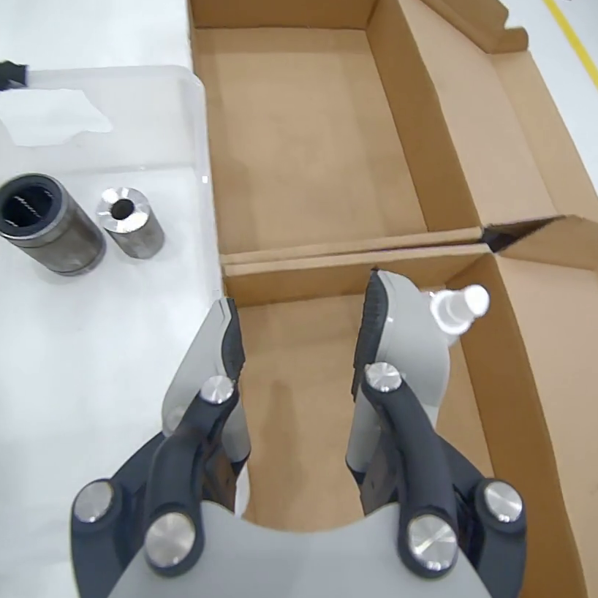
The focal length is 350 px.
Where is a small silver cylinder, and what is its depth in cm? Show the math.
Location: (126, 213)
Endpoints: (112, 238), (149, 205)
Size in pixels = √((149 − 112)² + (238 − 205)²) = 50 px
True size ≈ 3.6 cm
Depth = focal length × true size ÷ size in pixels = 350 × 3.6 ÷ 50 = 25.2 cm
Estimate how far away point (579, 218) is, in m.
0.26
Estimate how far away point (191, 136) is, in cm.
29.6
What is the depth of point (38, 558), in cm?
23.2
